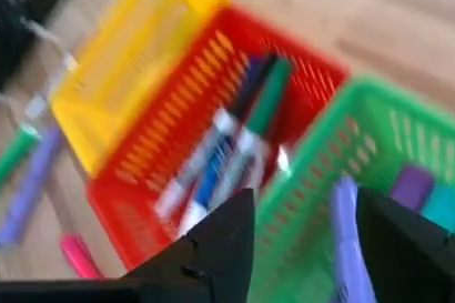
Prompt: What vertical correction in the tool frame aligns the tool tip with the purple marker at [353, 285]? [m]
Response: Go 0.059 metres down.

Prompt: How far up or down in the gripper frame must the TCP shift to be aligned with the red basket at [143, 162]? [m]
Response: Shift 0.046 metres down.

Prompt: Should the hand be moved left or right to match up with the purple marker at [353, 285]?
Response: From what I can see, right.

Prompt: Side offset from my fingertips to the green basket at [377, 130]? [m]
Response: It's 0.041 metres to the right.

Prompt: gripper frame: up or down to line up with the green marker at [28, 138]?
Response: Move the gripper down.

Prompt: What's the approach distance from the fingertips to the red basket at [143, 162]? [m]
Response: 0.129 metres.

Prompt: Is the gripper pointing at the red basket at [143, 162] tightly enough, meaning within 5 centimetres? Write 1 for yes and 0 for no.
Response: 0

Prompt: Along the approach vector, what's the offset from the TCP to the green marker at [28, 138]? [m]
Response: Close to 0.269 metres.

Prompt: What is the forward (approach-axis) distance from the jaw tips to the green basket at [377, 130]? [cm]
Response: That'd be 7.6 centimetres.

